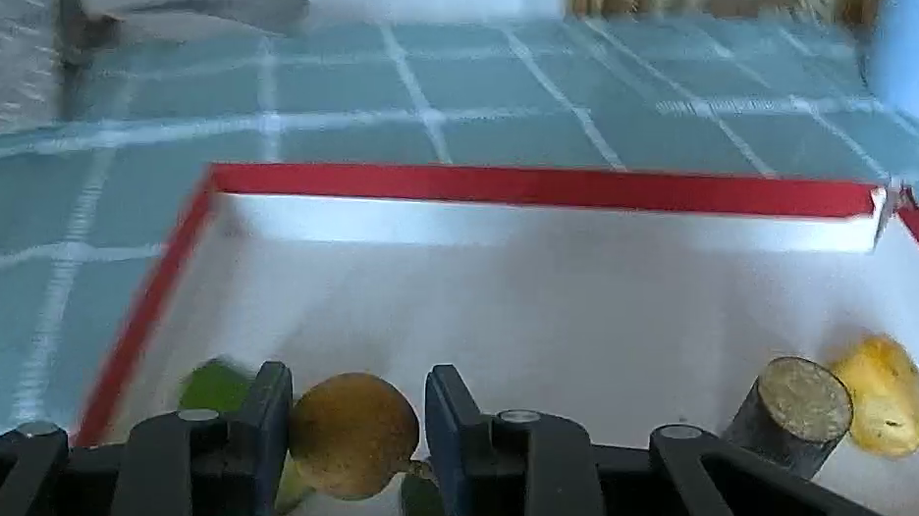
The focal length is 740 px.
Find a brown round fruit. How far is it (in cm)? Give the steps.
Location: (351, 426)
Edge pixels: (306, 479), (396, 389)
Size in pixels = sqrt((396 - 306)^2 + (479 - 389)^2) = 127 px
Actual size: about 2.5 cm
Distance = focal length * actual size / size in pixels = 740 * 2.5 / 127 = 14.6 cm
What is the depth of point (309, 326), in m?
0.269
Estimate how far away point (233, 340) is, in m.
0.262
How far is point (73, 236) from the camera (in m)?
0.319
